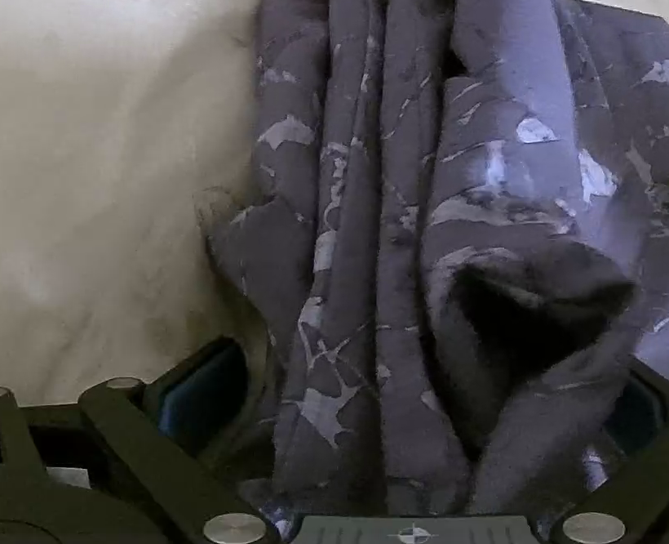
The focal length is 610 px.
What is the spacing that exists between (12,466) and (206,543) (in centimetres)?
3.1

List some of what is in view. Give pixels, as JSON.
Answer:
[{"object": "purple garment", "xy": [485, 172]}]

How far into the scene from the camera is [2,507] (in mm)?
65

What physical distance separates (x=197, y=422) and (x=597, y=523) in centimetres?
7.4

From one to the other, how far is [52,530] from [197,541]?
0.02 m

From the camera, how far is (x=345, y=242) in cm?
13.5

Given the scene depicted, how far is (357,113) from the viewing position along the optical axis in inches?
6.07

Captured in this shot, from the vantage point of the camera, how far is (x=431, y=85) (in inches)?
6.11

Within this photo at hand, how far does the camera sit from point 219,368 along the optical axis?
11.6 centimetres

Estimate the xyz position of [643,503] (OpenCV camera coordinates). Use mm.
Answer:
(36, 29, 63)

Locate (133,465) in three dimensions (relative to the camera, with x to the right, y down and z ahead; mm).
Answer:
(-28, 27, 77)

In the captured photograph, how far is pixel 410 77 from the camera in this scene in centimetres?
15.7

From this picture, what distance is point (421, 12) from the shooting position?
0.556ft

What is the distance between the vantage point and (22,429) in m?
0.08
